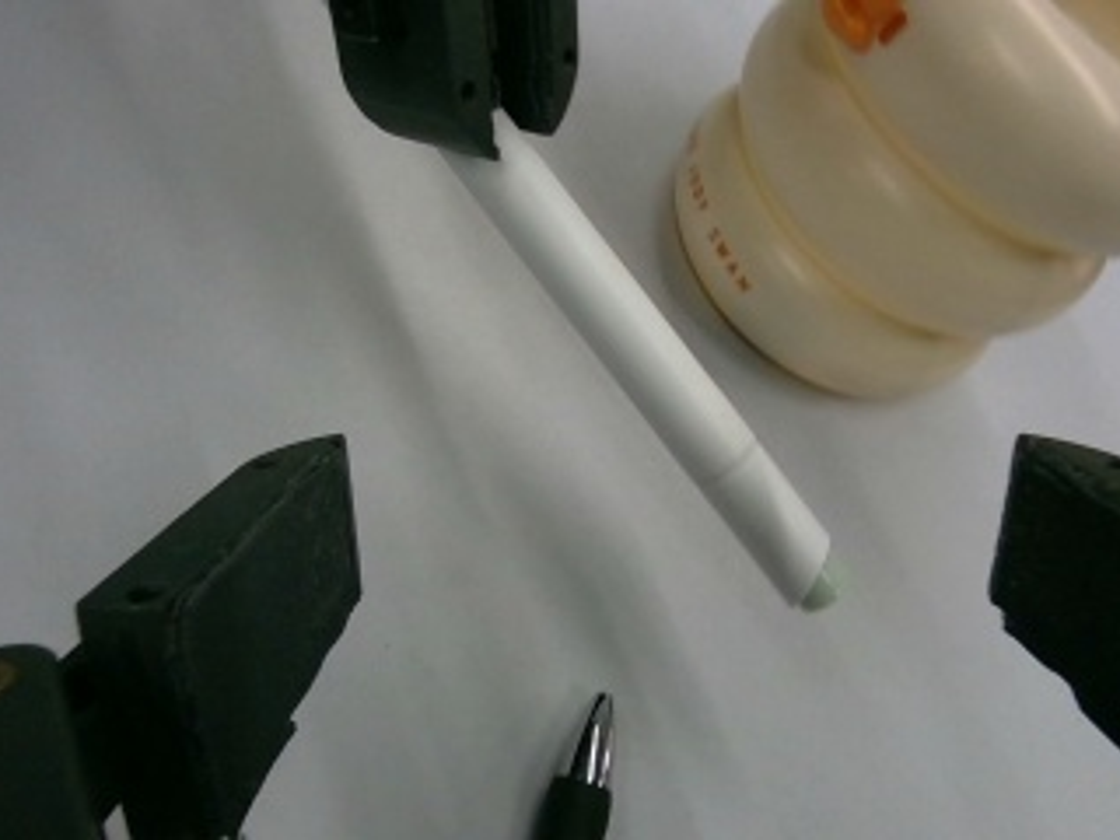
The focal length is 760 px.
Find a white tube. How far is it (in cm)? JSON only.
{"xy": [516, 187], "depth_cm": 11.8}
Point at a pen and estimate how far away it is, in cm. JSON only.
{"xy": [575, 799], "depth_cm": 12.8}
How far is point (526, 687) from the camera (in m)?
0.142
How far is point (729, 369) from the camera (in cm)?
19.8
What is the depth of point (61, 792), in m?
0.045
